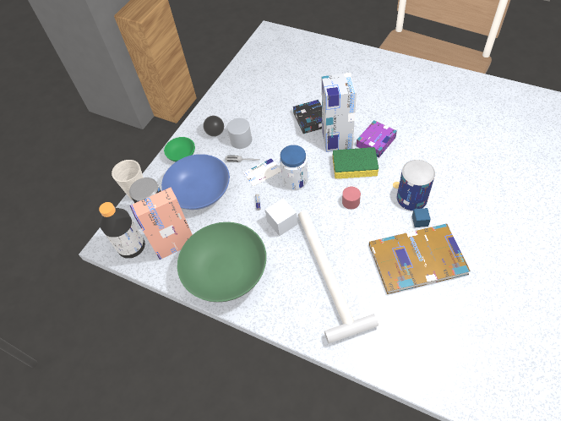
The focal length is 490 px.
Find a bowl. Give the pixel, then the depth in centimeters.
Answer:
(197, 181), 127.4 centimeters

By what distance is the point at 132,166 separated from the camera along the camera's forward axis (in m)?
1.230

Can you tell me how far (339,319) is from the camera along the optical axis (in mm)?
1038

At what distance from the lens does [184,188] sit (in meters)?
1.263

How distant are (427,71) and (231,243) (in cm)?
79.6

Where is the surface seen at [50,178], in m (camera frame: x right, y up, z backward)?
(-1.112, 0.153, -2.397)

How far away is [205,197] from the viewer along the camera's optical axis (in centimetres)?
124.3

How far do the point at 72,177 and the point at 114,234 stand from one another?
1477 mm

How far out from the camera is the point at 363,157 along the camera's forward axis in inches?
48.78

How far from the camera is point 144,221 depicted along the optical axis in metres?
1.027

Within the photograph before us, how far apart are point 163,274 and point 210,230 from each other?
0.483 ft

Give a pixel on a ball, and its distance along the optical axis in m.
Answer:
[213,126], 1.320 m

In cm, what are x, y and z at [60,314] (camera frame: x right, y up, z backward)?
(-88.2, -41.8, -198.6)

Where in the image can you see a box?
(162, 222)

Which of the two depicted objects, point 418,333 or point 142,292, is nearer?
point 418,333

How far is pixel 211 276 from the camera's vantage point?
3.662ft

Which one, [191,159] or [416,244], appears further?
[191,159]

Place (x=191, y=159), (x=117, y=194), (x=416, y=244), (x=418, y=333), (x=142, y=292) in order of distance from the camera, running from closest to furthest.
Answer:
(x=418, y=333) < (x=416, y=244) < (x=191, y=159) < (x=142, y=292) < (x=117, y=194)

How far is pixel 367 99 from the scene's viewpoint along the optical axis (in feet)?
4.596

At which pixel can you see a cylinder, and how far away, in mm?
(239, 133), 1285 mm

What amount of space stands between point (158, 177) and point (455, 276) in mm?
777
